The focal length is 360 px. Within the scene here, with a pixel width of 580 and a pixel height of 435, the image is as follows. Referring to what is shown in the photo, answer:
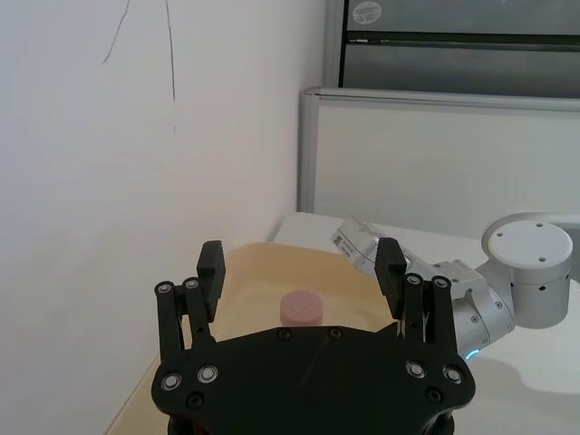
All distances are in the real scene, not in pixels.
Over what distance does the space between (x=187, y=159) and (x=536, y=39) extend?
2.971ft

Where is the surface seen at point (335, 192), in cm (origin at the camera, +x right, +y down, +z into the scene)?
(10.2, -5.7, 78.3)

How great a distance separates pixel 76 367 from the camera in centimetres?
25.5

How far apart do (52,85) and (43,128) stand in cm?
2.3

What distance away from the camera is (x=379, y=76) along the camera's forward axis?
3.037 feet

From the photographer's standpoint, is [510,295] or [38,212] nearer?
[38,212]

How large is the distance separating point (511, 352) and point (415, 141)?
1.344 feet

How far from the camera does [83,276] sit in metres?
0.245

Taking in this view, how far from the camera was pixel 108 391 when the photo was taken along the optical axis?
29.4 cm

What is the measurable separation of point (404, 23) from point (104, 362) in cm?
93.6

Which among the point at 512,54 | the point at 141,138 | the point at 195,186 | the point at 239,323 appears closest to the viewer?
the point at 141,138

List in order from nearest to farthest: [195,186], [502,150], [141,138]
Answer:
[141,138]
[195,186]
[502,150]

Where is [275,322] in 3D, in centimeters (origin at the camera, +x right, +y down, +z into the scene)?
(-1.8, 14.2, 48.9)

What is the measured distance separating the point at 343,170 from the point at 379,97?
16.2 centimetres

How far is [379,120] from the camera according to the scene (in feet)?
2.291

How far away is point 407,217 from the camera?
2.542 ft

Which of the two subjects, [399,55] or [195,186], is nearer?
[195,186]

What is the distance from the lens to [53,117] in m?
0.196

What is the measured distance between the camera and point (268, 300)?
52.2 centimetres

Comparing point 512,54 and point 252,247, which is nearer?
point 252,247

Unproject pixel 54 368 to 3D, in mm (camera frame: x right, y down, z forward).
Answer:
(-156, 100, 235)

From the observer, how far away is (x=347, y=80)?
94.3cm

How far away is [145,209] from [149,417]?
0.201 m
